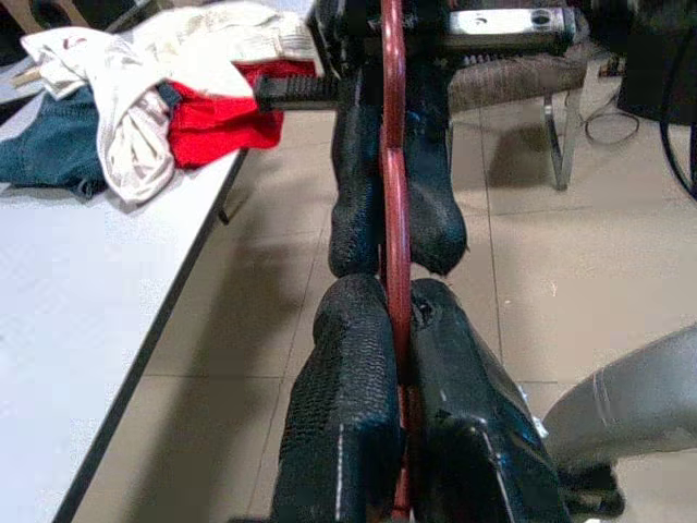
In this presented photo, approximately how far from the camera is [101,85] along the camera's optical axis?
0.586 metres

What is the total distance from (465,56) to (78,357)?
1.385 ft

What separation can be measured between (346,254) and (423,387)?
56mm

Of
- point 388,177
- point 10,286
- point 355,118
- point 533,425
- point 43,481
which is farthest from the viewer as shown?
point 10,286

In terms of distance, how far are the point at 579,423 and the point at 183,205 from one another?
0.517 meters

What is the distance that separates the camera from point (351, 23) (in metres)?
0.147

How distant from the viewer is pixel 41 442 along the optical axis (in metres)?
0.361

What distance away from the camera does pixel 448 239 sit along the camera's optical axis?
0.113 meters

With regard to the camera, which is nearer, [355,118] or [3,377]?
[355,118]

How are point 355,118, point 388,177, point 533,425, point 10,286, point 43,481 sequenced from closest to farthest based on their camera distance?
point 533,425
point 388,177
point 355,118
point 43,481
point 10,286

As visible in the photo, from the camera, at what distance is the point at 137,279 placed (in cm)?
46.2

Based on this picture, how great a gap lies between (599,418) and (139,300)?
48.6cm

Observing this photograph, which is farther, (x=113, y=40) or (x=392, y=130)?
(x=113, y=40)

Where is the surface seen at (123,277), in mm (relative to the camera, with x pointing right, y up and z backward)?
(-244, -15, -471)

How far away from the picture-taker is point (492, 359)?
72 mm

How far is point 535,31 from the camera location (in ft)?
0.491

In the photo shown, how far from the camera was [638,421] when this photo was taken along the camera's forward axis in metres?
0.423

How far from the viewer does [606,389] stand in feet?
1.502

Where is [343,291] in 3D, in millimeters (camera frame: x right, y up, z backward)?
(-2, -5, -83)

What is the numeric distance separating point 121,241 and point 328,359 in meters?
0.522

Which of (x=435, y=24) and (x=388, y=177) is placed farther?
(x=435, y=24)

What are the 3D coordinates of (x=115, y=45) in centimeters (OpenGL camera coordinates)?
(-33.8, 31.2, -62.9)

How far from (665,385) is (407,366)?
1.430 feet
